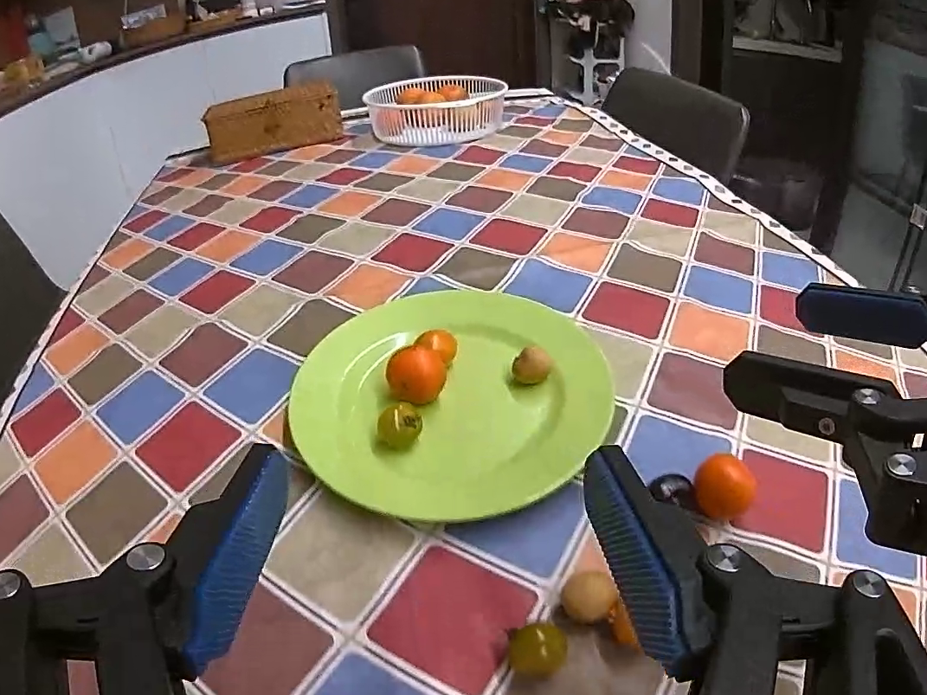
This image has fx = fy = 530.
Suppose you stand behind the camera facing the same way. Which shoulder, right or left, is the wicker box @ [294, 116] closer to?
left
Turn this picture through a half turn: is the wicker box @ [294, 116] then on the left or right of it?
right
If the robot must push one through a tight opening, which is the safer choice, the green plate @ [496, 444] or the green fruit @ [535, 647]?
the green fruit
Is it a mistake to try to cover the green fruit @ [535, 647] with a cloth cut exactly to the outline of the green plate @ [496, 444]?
no
